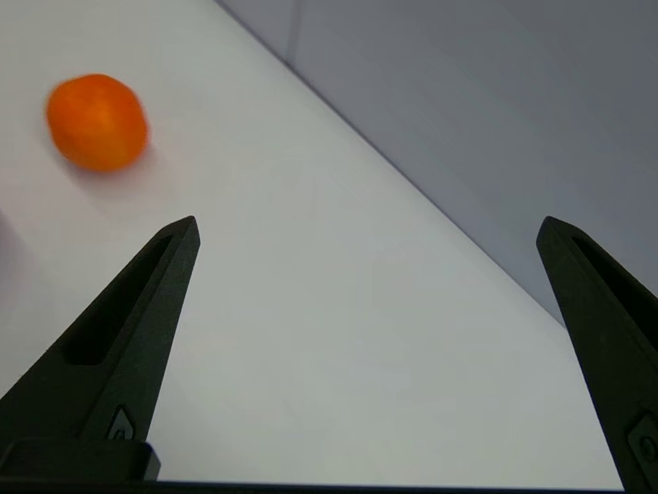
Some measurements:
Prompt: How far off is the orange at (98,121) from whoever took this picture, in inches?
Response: Looks like 13.6 inches.

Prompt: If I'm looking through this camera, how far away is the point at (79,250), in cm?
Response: 35.8 centimetres from the camera.

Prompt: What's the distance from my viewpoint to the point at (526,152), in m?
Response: The point at (526,152) sits about 0.341 metres away.

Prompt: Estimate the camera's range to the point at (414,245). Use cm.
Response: Its depth is about 42.9 centimetres.

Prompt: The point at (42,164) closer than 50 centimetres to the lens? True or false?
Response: true

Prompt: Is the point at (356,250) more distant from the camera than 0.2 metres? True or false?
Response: true

